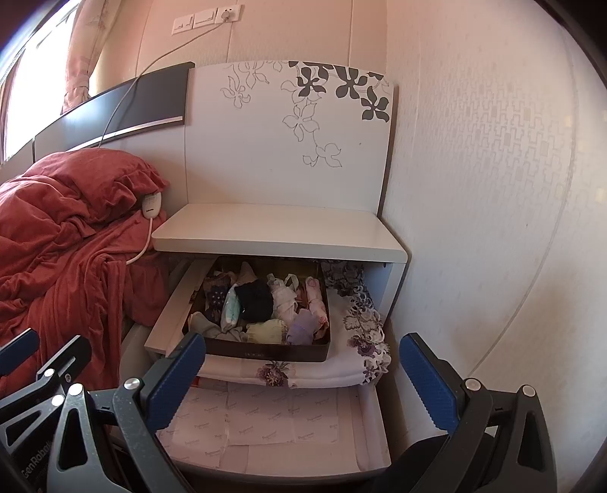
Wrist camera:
Query: Next, the distance between the surface at x=403, y=448 and the dark brown box at pixel x=266, y=350.
Result: 0.362 meters
Query: Based on this photo, what's the distance between the surface at x=229, y=286 and the white corded controller at pixel x=151, y=204?
Result: 0.320 meters
Query: Determine whether the white corded controller at pixel x=151, y=204 is positioned farther from the camera than the dark brown box at pixel x=266, y=350. (yes/no)
Result: Yes
Query: Next, the distance between the wall at pixel x=493, y=190 and the surface at x=145, y=382.
Result: 0.380 meters
Query: Estimate depth: the wall at pixel x=493, y=190.
Result: 0.231 meters
Query: the surface at x=145, y=382 or the surface at x=246, y=194 nearer to camera
Result: The surface at x=145, y=382
Query: Report the depth value at the surface at x=409, y=325.
Result: 0.444 meters
Query: What depth would a depth sensor at the camera report for the surface at x=386, y=248?
Result: 0.449 meters
